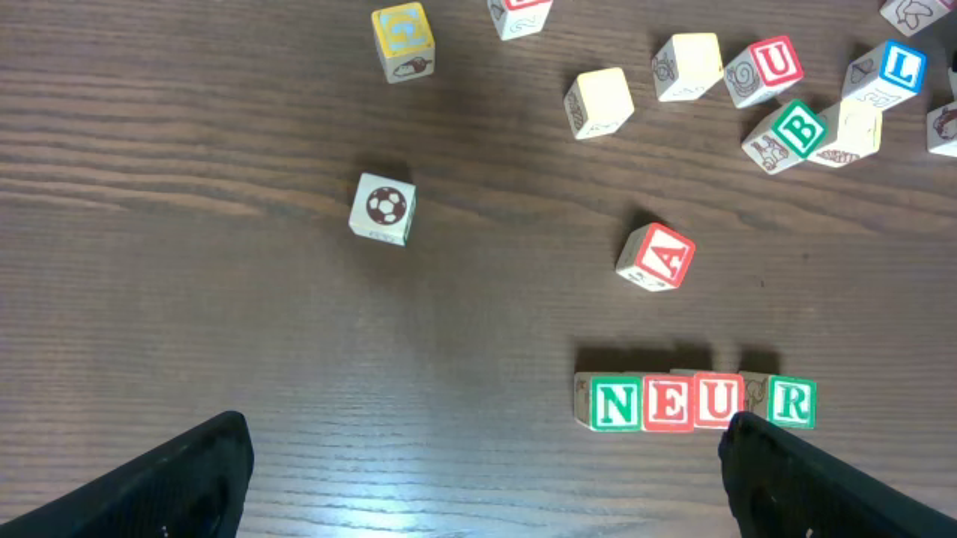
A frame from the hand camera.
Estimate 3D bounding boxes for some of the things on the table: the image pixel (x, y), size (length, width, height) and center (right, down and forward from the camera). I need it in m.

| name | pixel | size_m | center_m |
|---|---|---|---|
| wooden letter block | [603, 402] | [0.032, 0.030, 0.030] | [0.072, 0.076, 0.279] |
| wooden letter block | [655, 257] | [0.033, 0.032, 0.031] | [0.104, -0.006, 0.293] |
| wooden letter block | [597, 103] | [0.032, 0.031, 0.032] | [0.073, -0.100, 0.302] |
| wooden letter block | [687, 66] | [0.033, 0.030, 0.032] | [0.134, -0.128, 0.312] |
| wooden letter block | [784, 139] | [0.033, 0.031, 0.031] | [0.197, -0.086, 0.314] |
| wooden letter block | [854, 127] | [0.034, 0.033, 0.031] | [0.238, -0.088, 0.319] |

